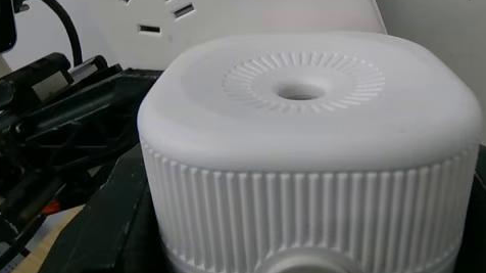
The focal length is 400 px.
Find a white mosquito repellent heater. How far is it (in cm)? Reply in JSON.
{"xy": [304, 163], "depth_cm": 5.4}
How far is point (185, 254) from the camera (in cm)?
6.3
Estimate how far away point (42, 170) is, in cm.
13.8
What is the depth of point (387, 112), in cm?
6.0
